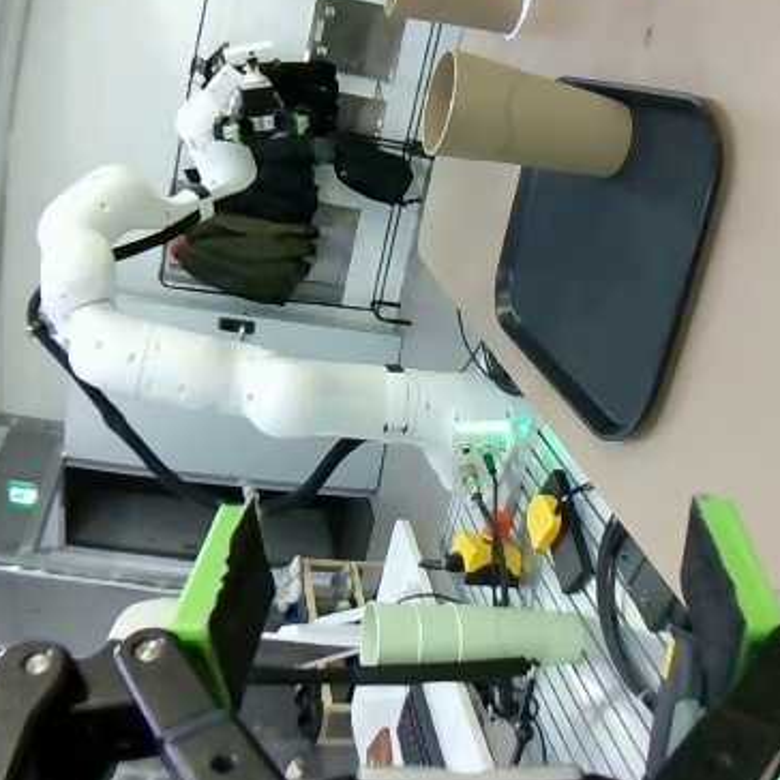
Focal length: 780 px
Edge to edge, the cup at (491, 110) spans 2.8 in.
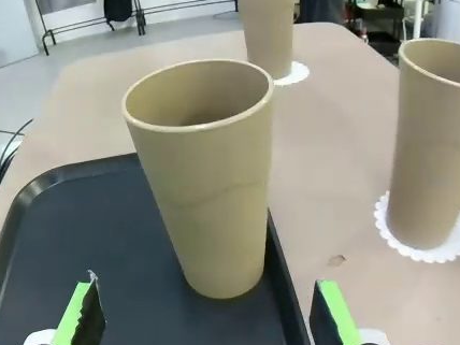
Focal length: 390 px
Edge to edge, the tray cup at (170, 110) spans 2.7 in.
